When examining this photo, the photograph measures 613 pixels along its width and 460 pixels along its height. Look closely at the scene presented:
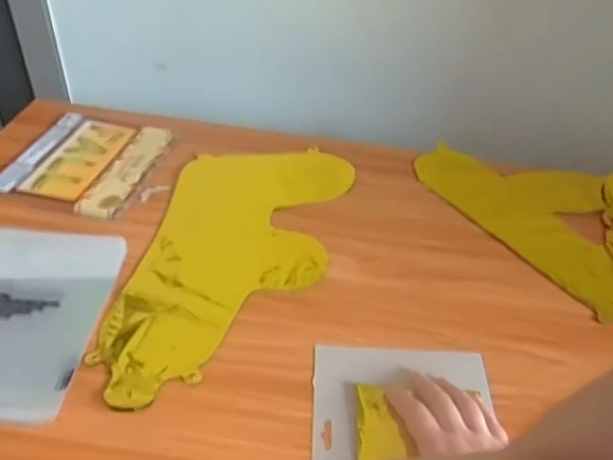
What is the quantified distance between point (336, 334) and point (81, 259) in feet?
0.897

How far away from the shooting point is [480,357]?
54.4 centimetres

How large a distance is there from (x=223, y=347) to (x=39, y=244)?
233 mm

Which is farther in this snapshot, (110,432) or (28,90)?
(28,90)

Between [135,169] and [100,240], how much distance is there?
155 millimetres

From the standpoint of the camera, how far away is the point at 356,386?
521mm

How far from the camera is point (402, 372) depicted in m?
0.530

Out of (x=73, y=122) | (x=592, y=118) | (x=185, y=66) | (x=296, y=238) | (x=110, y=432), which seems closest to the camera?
(x=110, y=432)

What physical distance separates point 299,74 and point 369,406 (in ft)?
2.577

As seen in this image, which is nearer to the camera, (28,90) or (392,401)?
(392,401)

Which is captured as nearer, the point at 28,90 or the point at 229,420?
the point at 229,420

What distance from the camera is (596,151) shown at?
39.63 inches

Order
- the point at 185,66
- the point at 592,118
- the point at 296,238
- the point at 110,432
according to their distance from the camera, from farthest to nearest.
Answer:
the point at 185,66, the point at 592,118, the point at 296,238, the point at 110,432

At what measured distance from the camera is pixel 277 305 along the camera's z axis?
0.587 meters

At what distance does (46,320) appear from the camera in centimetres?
55.6

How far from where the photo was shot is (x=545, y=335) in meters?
0.571

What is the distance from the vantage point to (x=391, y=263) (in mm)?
656

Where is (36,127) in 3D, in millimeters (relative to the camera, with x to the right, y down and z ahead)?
(-364, -136, 815)

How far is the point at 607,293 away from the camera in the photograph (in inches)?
24.85

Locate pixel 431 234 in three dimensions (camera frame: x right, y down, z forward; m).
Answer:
(0.156, 0.007, 0.701)

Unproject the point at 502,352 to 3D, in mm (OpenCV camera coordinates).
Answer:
(201, 126, 569)

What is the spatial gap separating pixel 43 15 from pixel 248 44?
1.121 ft

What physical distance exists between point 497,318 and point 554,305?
0.063 meters
